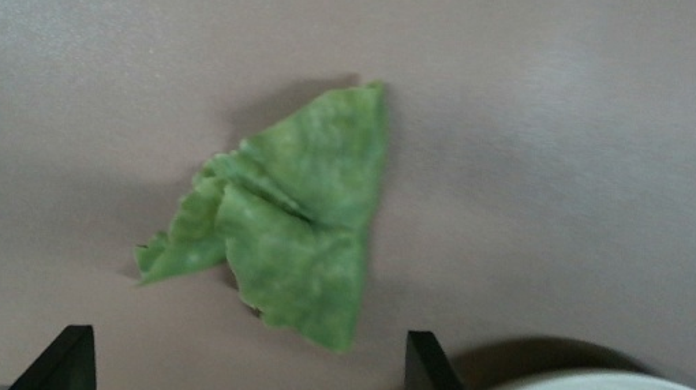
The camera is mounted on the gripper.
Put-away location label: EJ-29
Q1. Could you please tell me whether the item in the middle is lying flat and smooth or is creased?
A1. It is creased, with folds running through it.

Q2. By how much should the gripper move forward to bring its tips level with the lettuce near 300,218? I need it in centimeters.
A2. Approx. 6.2 cm.

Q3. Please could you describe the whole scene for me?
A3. A wrinkled, roughly triangular green piece that looks like a lettuce leaf rests on a plain greyish-brown surface. Two dark gripper tips poke in from the bottom edge, and part of a pale, curved rim is visible in the bottom right corner. The image is slightly blurry, with soft shadows around the green piece.

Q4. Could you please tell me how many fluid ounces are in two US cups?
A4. Two US cups contain 16 US fluid ounces.

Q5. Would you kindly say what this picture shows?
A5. The picture shows a crumpled green, leaf-like piece resembling lettuce on a plain greyish-brown surface, with dark gripper tips at the lower edge.

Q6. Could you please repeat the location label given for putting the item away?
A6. The location label is EJ-29.

